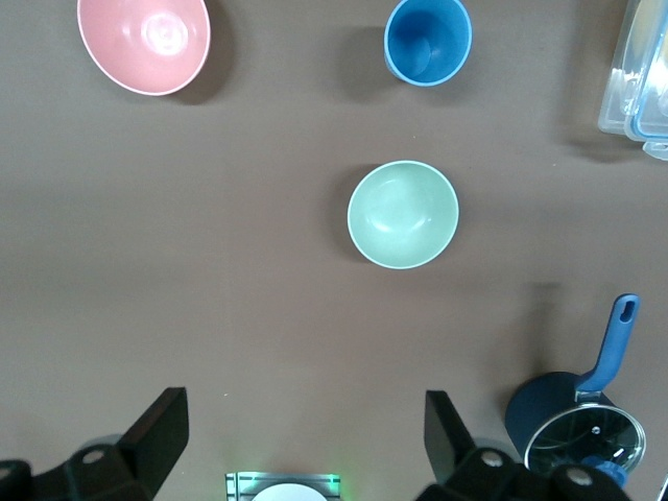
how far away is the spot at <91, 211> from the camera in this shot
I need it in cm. 53.5 cm.
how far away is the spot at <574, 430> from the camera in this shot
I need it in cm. 64.2 cm.
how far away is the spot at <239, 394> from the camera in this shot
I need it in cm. 63.5 cm.
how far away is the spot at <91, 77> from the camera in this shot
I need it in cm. 48.3 cm.
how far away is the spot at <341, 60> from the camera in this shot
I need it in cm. 48.3 cm.
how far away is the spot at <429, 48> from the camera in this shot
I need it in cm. 47.6 cm.
